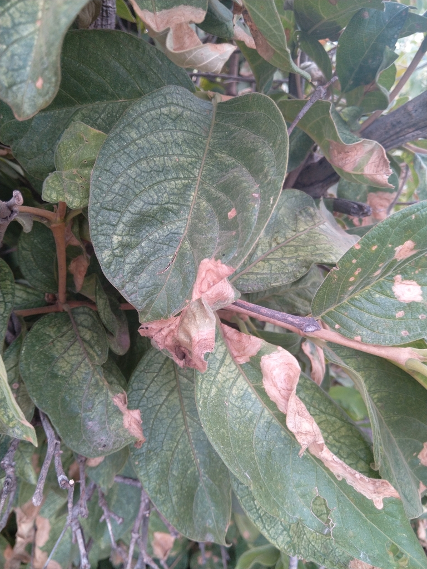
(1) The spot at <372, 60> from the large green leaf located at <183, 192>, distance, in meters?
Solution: They're about 0.173 m apart.
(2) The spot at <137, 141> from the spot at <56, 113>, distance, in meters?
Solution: They're about 0.057 m apart.
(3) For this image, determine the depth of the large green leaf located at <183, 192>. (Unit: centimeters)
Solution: I'd say 19.4 cm.
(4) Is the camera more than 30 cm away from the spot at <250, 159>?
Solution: No
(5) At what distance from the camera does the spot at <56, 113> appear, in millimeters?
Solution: 220 mm or so.
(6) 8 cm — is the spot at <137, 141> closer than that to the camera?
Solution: No
